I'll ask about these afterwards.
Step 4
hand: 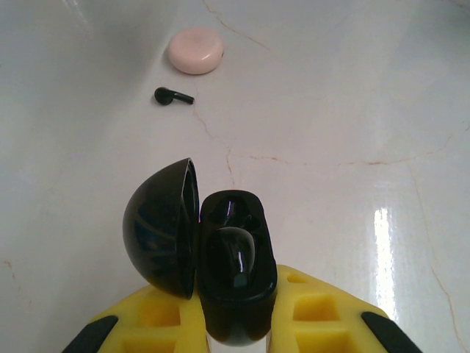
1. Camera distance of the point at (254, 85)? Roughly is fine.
25 cm
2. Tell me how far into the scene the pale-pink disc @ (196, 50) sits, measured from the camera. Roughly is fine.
25 cm
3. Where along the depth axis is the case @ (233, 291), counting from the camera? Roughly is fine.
7 cm
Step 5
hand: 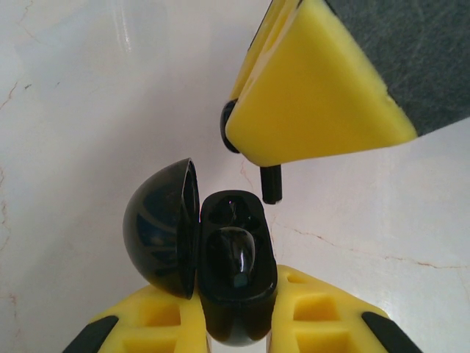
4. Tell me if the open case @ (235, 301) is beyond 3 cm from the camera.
yes
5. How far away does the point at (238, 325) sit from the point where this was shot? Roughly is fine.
7 cm
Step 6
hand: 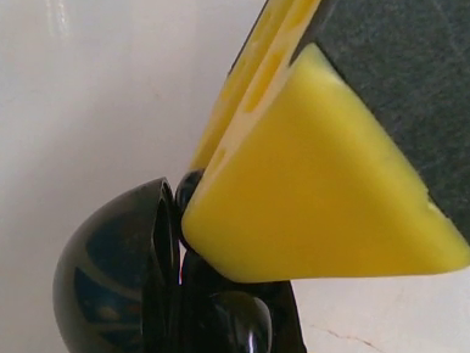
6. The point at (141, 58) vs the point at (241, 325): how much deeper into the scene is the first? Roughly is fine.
26 cm
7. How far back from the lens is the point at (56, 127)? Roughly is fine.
27 cm
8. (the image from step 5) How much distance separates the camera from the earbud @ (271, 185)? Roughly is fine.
9 cm
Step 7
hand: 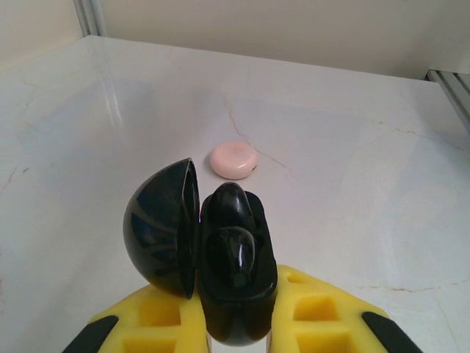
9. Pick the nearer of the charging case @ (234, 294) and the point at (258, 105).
the charging case @ (234, 294)
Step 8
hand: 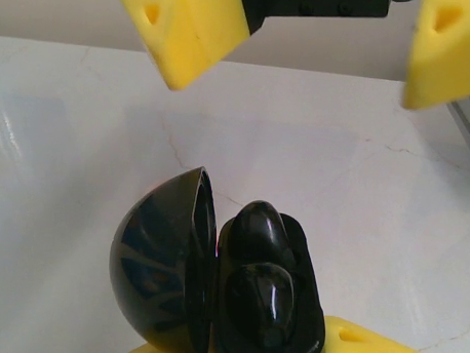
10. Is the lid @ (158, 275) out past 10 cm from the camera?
no
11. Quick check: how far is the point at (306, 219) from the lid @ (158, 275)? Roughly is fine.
26 cm
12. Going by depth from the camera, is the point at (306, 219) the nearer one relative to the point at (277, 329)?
no
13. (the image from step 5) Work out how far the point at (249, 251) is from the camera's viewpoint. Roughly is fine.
7 cm
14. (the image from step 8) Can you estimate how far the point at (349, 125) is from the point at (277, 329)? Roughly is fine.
41 cm
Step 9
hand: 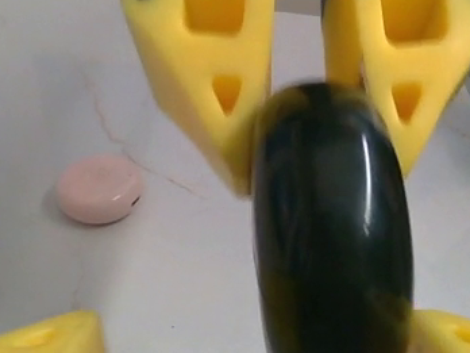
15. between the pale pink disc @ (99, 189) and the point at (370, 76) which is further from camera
the pale pink disc @ (99, 189)
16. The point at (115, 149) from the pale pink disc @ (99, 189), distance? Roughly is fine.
7 cm
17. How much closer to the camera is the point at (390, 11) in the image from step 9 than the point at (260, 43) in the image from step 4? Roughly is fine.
19 cm
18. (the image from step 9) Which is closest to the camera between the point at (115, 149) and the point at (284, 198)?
the point at (284, 198)
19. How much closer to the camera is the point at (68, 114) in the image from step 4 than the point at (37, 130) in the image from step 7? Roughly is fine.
11 cm
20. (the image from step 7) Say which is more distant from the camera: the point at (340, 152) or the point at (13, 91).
the point at (13, 91)
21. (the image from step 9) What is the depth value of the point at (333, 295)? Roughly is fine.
6 cm
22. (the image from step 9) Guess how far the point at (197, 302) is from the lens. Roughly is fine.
27 cm
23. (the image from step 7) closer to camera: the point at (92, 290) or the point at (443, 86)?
the point at (92, 290)
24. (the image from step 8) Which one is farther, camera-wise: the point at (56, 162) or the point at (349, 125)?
the point at (349, 125)
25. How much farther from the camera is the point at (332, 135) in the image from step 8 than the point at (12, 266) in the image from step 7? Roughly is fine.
21 cm
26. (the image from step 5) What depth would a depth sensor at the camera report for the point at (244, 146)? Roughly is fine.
8 cm
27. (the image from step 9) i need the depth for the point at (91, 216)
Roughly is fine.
30 cm
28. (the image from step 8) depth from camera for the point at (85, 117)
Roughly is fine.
44 cm
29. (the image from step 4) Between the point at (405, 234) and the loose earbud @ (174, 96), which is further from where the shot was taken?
the loose earbud @ (174, 96)
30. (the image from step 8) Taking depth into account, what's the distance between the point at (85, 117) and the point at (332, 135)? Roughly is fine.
26 cm
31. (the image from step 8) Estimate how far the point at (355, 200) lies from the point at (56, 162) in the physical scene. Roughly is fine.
27 cm
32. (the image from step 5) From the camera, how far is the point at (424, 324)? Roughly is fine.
18 cm
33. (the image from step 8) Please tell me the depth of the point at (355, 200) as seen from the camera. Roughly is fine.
34 cm
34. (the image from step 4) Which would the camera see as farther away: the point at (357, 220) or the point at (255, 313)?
the point at (357, 220)
